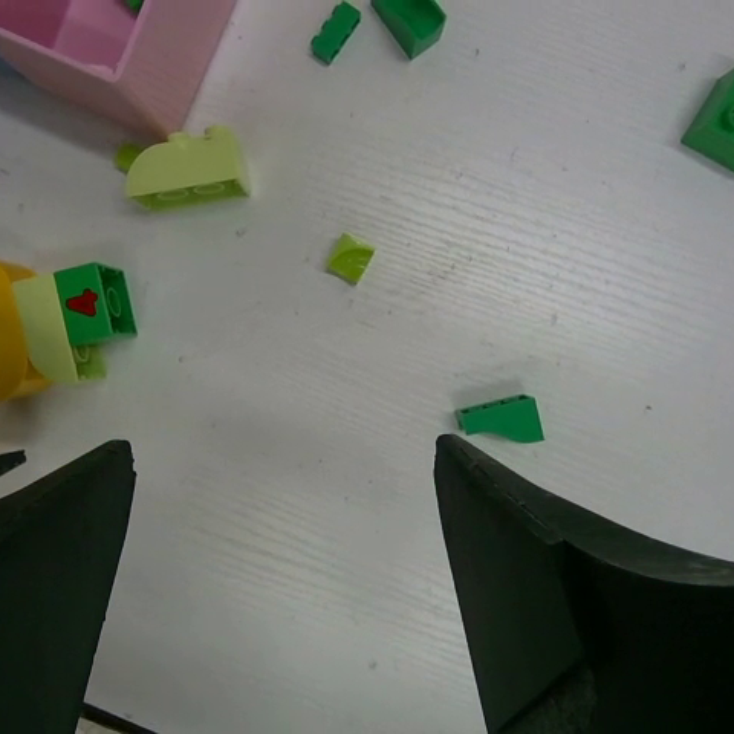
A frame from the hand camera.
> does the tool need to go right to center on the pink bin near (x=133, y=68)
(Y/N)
N
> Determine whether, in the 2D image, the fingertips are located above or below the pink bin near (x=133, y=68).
below
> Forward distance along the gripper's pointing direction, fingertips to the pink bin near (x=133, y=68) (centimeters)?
about 13.3 cm
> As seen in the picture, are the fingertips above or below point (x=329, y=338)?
below
